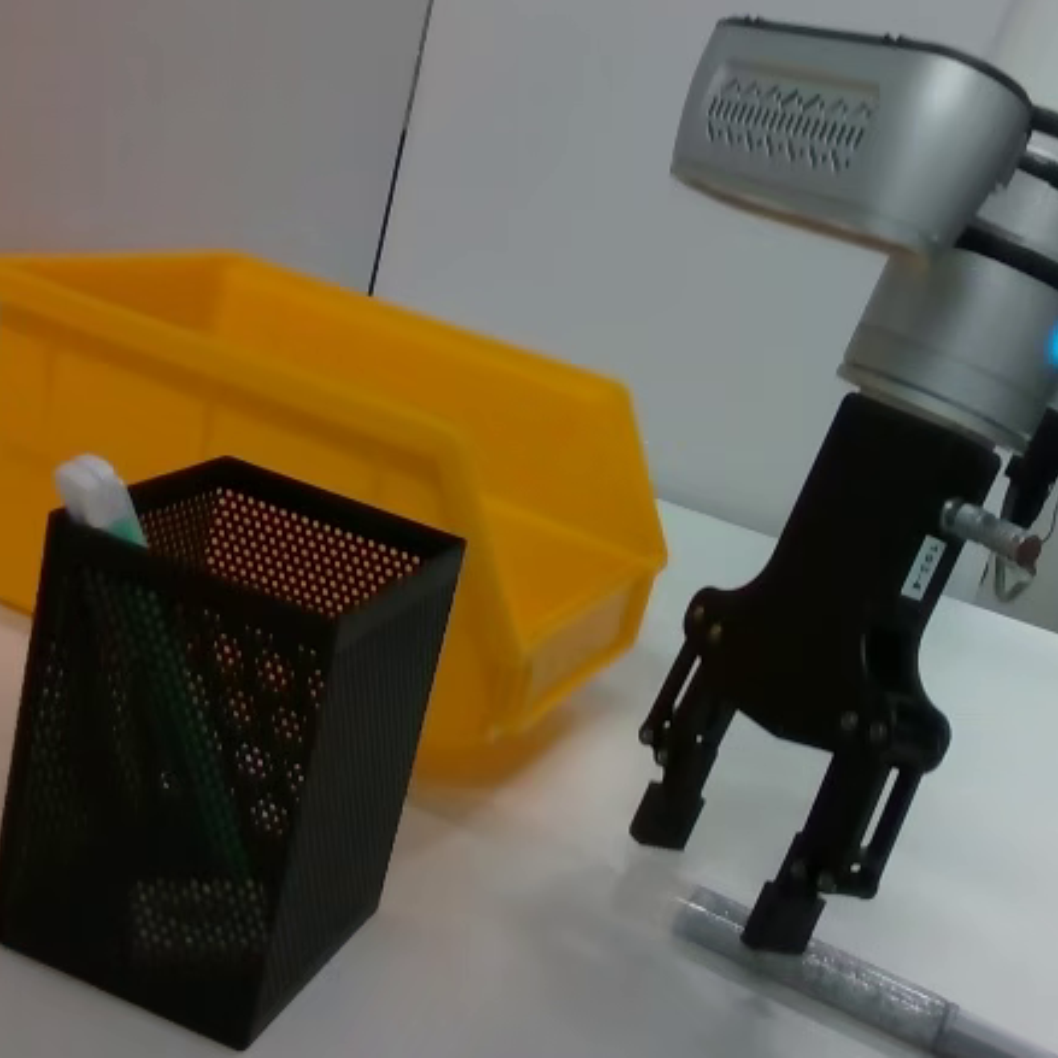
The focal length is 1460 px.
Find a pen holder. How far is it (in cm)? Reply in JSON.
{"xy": [227, 683], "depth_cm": 31.5}
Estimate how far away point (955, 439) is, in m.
0.36
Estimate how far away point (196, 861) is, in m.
0.33
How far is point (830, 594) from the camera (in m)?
0.37
